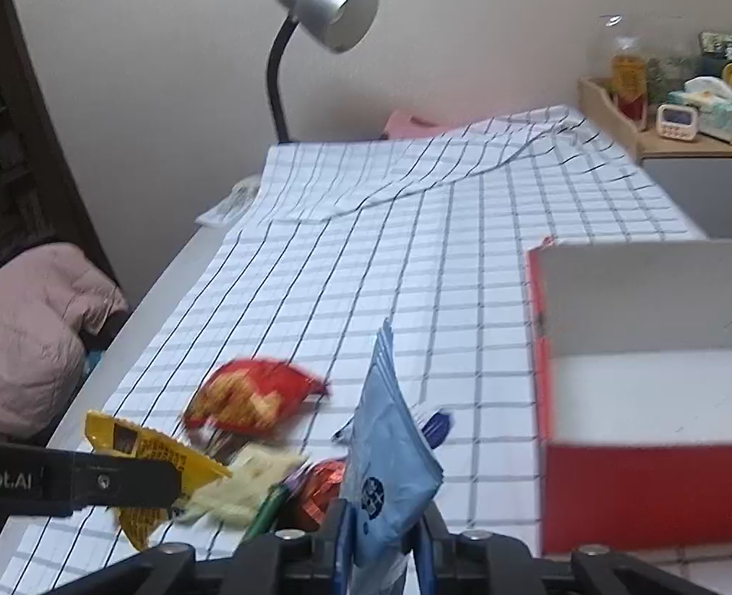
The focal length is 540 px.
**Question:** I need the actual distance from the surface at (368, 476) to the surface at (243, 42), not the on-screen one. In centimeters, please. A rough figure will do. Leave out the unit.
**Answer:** 118

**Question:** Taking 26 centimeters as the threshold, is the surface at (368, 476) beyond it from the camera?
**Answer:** No.

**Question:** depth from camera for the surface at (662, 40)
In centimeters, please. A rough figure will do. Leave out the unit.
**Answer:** 98

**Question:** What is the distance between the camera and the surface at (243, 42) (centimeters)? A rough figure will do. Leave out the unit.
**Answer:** 109

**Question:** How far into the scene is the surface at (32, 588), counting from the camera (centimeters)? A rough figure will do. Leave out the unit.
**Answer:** 34

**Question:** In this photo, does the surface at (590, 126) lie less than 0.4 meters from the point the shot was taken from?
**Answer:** No.

